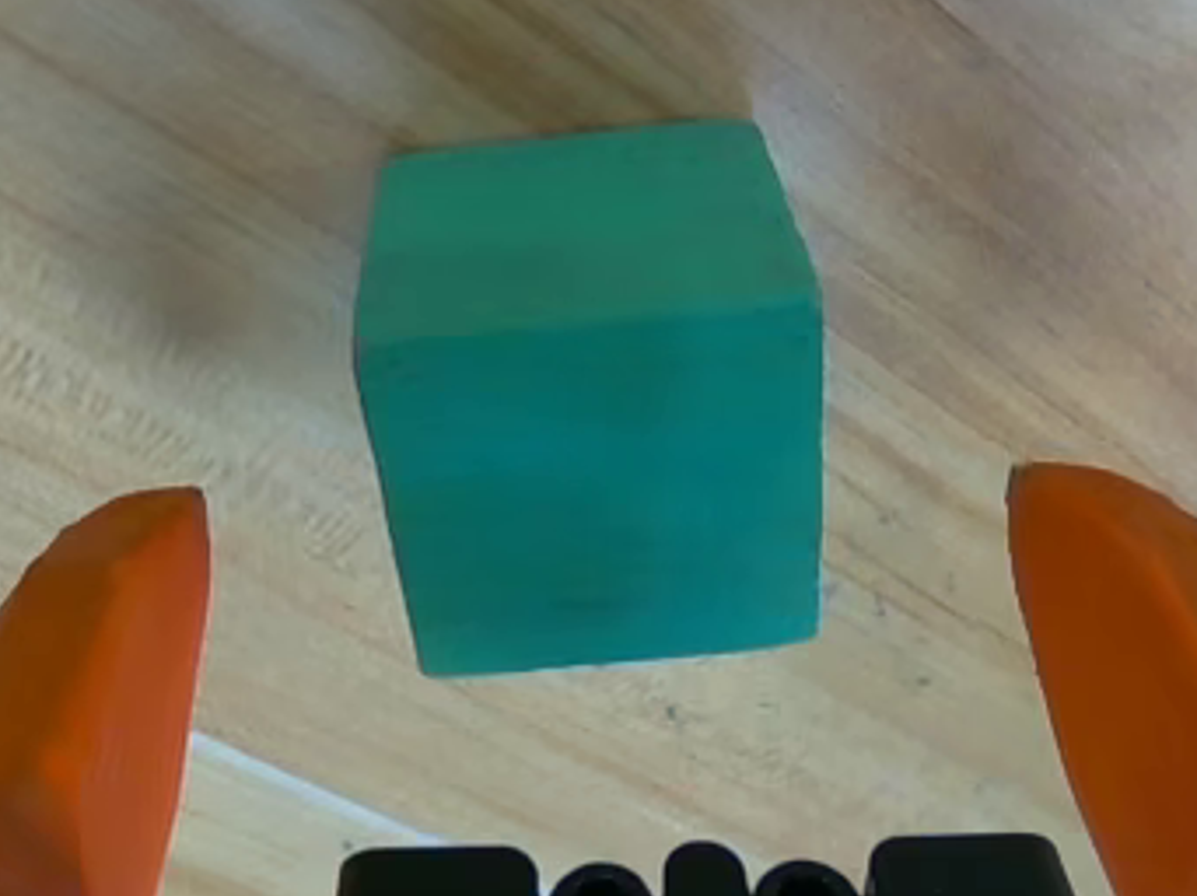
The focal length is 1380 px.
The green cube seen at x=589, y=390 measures 4.0 centimeters across.
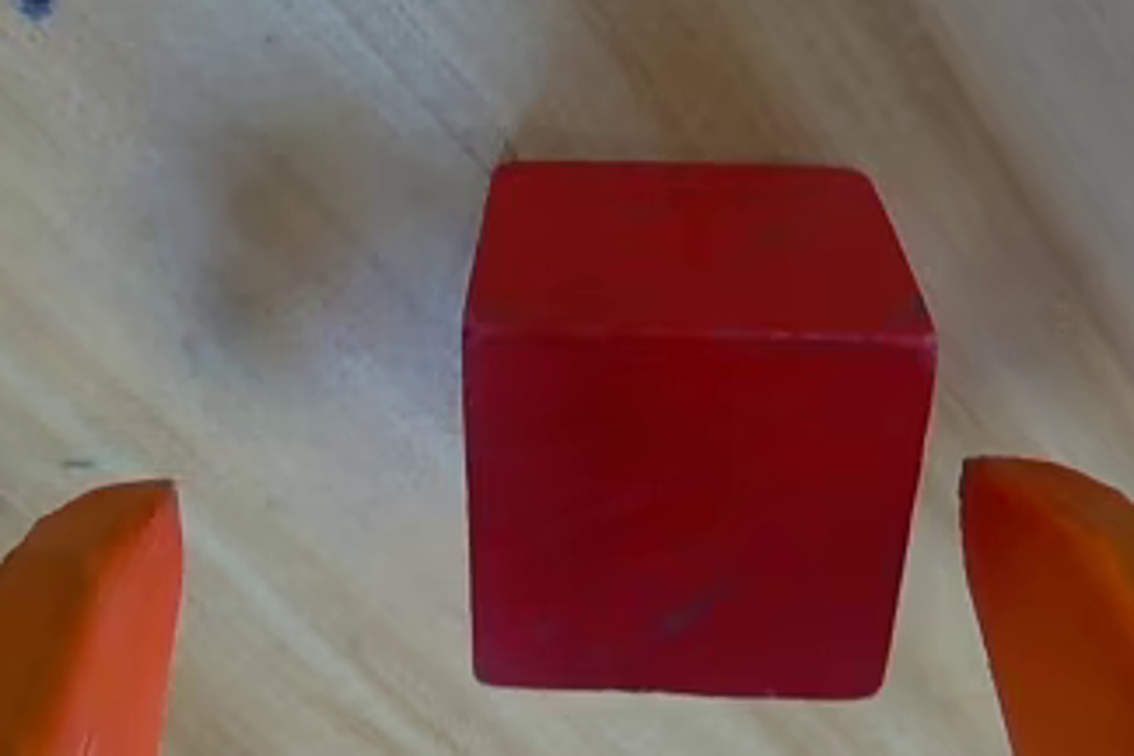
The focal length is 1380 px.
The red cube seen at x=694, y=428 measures 3.9 centimeters across.
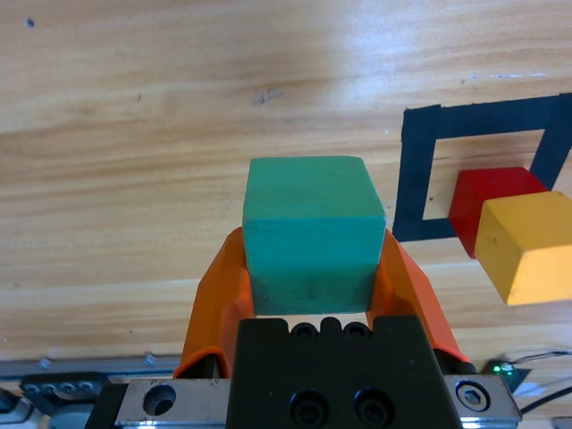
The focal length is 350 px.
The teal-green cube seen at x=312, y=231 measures 4.0 centimeters across.
